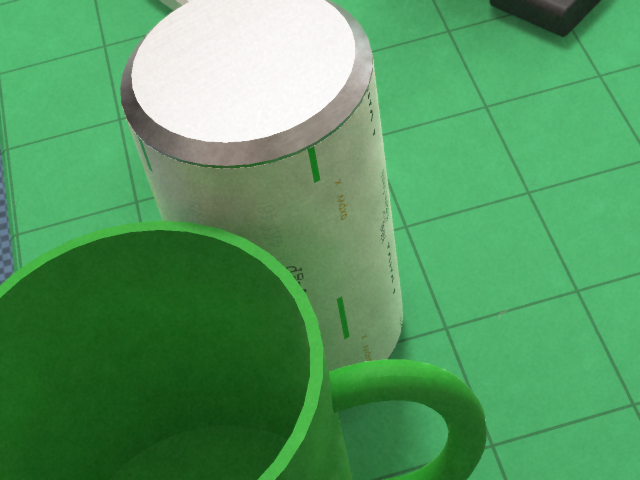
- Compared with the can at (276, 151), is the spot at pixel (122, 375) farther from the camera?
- yep
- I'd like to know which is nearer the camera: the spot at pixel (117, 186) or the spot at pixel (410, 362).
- the spot at pixel (410, 362)
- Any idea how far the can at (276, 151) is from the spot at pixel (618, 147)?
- 187 mm
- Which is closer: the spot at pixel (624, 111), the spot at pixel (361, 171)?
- the spot at pixel (361, 171)
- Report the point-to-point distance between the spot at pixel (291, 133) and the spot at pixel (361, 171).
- 31 mm
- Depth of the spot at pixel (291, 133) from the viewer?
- 286 mm
